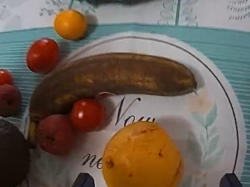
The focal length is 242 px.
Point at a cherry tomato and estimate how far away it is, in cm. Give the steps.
Location: (87, 114)
Opposite edges: (69, 118), (105, 111)
Apparent span = sqrt((105 - 69)^2 + (118 - 111)^2) = 37 px
Actual span: about 2.9 cm
Distance = focal length * actual span / apparent span = 242 * 2.9 / 37 = 19.0 cm
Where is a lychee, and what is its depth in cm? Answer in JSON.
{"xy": [7, 99], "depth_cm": 19.7}
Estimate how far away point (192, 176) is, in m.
0.18
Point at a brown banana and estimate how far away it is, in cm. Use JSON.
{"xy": [116, 79], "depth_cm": 17.9}
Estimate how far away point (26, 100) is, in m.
0.22
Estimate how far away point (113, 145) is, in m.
0.15
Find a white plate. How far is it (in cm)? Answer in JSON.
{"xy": [219, 118], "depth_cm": 18.9}
